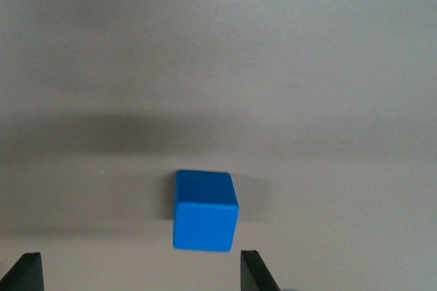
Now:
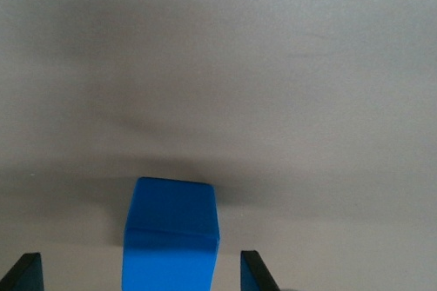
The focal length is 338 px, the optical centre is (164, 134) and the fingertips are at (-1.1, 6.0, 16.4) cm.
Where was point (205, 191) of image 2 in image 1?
[225, 177]
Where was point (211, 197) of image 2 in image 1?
[230, 181]
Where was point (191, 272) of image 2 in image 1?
[220, 229]
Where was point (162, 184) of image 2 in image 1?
[195, 174]
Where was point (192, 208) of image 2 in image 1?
[219, 189]
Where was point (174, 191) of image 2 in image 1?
[204, 178]
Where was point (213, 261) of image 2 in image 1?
[237, 221]
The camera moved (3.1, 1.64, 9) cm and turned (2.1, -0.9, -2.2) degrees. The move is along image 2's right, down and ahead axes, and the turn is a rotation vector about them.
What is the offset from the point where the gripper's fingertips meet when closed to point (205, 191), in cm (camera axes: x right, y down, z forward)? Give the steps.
Same point in image 1: (225, 177)
Lens distortion: small
Without the rotation = (225, 177) rotated by (-2.1, 0.9, 2.2) degrees = (229, 192)
Disparity in x = 229 - 205 = 24 px
Pixels from centre = 229 - 164 = 65 px
Depth = (focal length * move right - pixels from centre * move ahead) / disparity = (338 * 3.1 - 65 * 9) / 24 = (1047.8 - 585) / 24 = 462.8 / 24 = 19.3 cm
Right of the camera = (x - centre x) * depth / focal length = (205 - 164) * 19.3 / 338 = 2.3 cm
Down from the camera = (y - centre y) * depth / focal length = (191 - 134) * 19.3 / 338 = 3.3 cm
Offset = (right, down, depth) - fingertips = (2.3, 3.3, 19.3) - (-1.1, 6.0, 16.4) = (3.4, -2.7, 2.9) cm
Between the fingers? no
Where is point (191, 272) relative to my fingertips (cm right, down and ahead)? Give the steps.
Same point in image 1: (220, 229)
Lens distortion: small
Without the rotation = (220, 229) rotated by (-2.1, 0.9, 2.2) degrees = (222, 245)
Disparity in x = 222 - 191 = 31 px
Pixels from centre = 222 - 164 = 58 px
Depth = (focal length * move right - pixels from centre * move ahead) / disparity = (338 * 3.1 - 58 * 9) / 31 = (1047.8 - 522) / 31 = 525.8 / 31 = 17.0 cm
Right of the camera = (x - centre x) * depth / focal length = (191 - 164) * 17.0 / 338 = 1.4 cm
Down from the camera = (y - centre y) * depth / focal length = (272 - 134) * 17.0 / 338 = 6.9 cm
Offset = (right, down, depth) - fingertips = (1.4, 6.9, 17.0) - (-1.1, 6.0, 16.4) = (2.5, 0.9, 0.6) cm
Between the fingers? maybe
